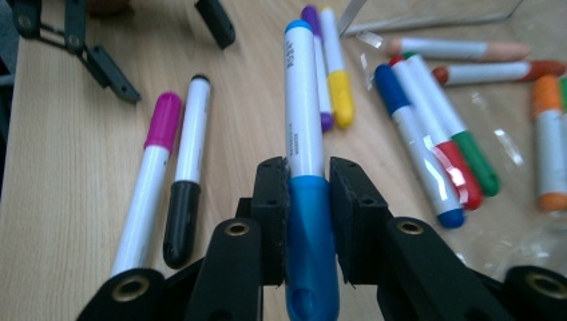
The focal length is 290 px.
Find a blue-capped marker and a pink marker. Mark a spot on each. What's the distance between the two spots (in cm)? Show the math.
Blue-capped marker: at (436, 182), depth ~ 18.7 cm
Pink marker: at (158, 146), depth ~ 17.6 cm
Offset across the image ~ 17.7 cm
Depth offset = 18.7 - 17.6 = 1.1 cm
Total distance = sqrt(offset across the image**2 + depth offset**2) = sqrt(17.7**2 + 1.1**2) = 17.7 cm
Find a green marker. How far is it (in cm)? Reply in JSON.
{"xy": [462, 137], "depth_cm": 20.2}
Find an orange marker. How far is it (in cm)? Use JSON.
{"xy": [551, 169], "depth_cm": 20.1}
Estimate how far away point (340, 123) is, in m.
0.209
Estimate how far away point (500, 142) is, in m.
0.225
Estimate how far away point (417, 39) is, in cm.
25.4
